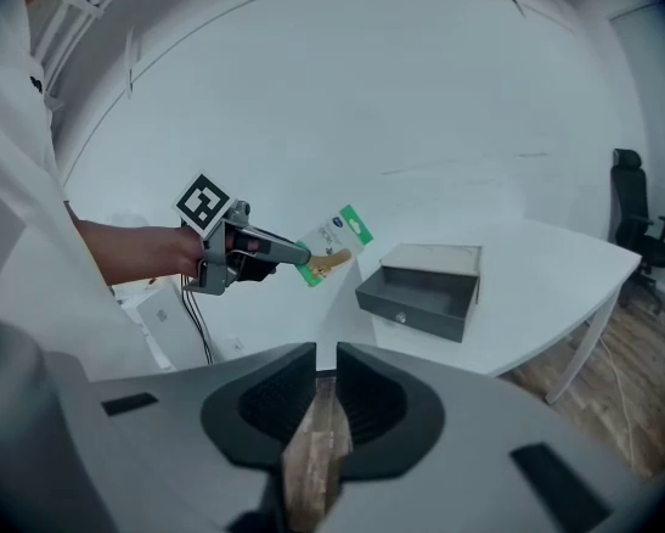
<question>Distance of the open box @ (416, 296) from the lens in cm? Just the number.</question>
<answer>38</answer>
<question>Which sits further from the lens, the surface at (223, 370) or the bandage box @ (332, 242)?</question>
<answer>bandage box @ (332, 242)</answer>
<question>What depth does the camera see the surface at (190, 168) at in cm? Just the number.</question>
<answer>60</answer>
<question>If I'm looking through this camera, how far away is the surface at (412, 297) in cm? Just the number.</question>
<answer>38</answer>
